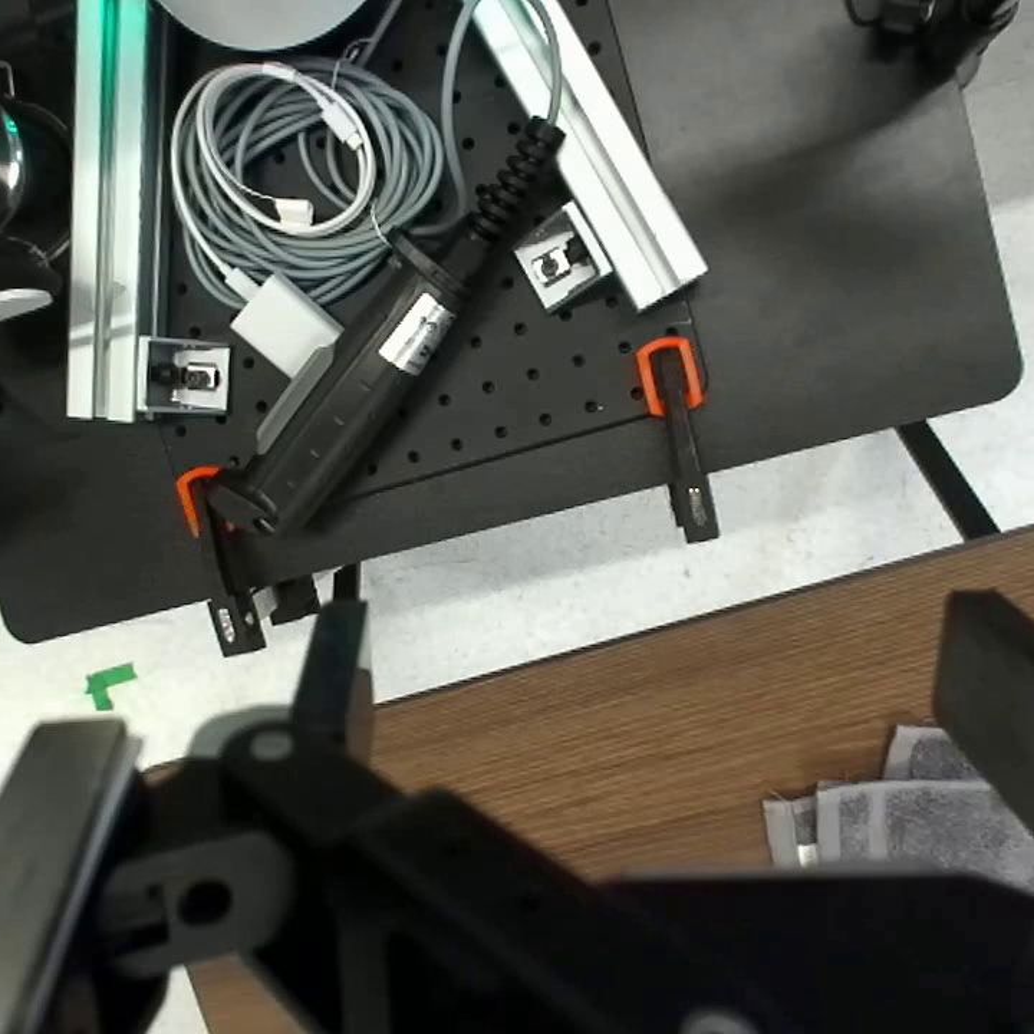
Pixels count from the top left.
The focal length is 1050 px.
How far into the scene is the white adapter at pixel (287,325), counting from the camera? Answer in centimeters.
Looks like 56.8 cm.
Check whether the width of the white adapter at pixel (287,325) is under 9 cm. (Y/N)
Y
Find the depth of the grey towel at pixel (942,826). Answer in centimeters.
Roughly 58.4 cm from the viewpoint.
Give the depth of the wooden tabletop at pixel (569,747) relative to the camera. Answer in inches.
Depth: 24.6 in.
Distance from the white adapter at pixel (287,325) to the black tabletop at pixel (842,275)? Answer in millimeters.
Looks like 299 mm.
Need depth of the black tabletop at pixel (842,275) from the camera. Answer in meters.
Roughly 0.564 m.
